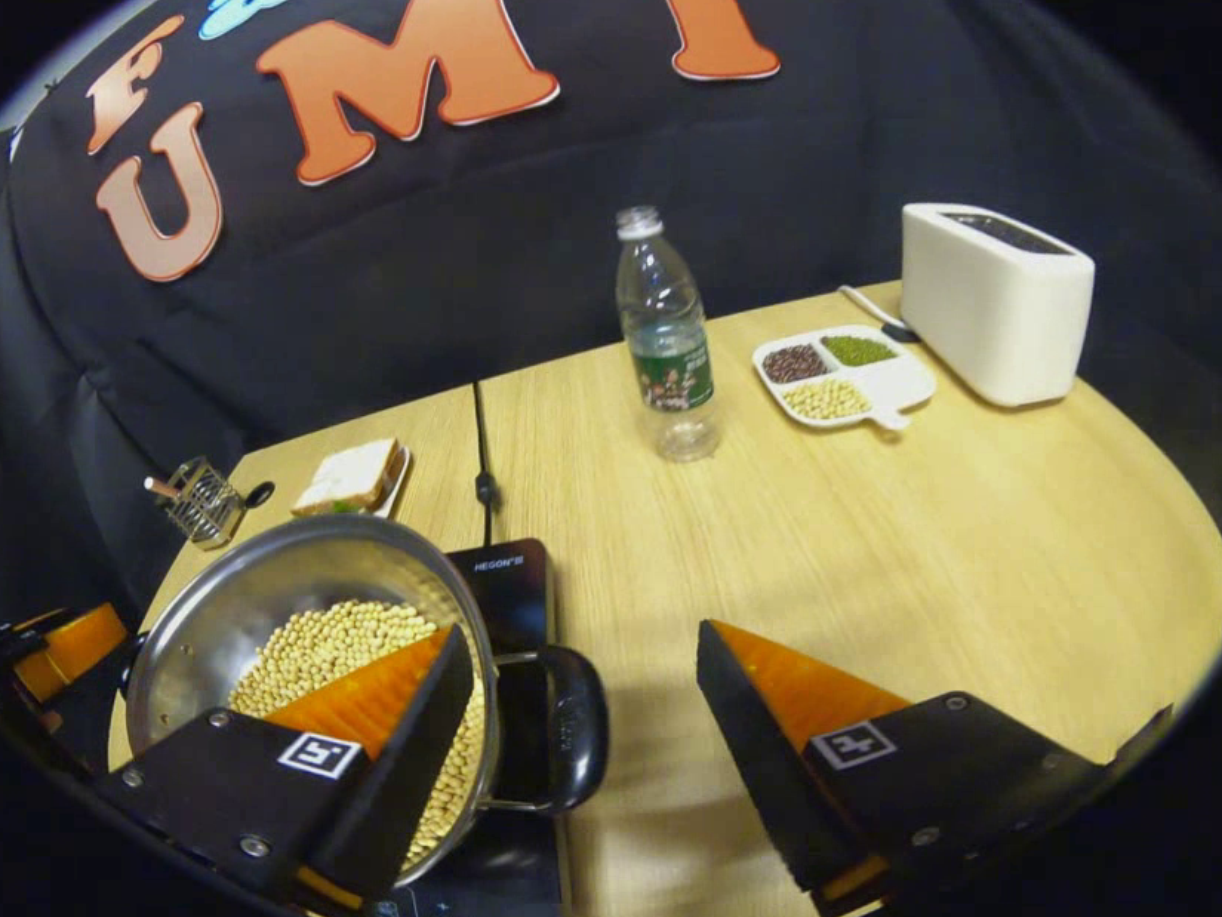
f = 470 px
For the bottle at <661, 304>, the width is 57 mm.
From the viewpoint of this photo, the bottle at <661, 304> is 301 mm away.
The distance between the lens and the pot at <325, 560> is 244 mm.
